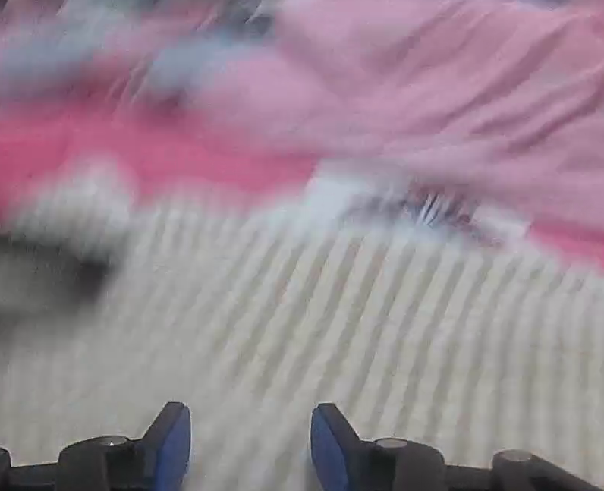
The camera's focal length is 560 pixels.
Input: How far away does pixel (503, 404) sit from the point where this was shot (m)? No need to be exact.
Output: 0.18
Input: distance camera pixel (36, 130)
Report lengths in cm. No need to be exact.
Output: 63
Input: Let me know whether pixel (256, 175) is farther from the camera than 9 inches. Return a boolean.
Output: True
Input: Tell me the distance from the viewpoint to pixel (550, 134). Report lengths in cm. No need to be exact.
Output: 49
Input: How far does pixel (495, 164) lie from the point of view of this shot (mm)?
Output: 488
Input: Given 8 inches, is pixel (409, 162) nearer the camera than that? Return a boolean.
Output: False
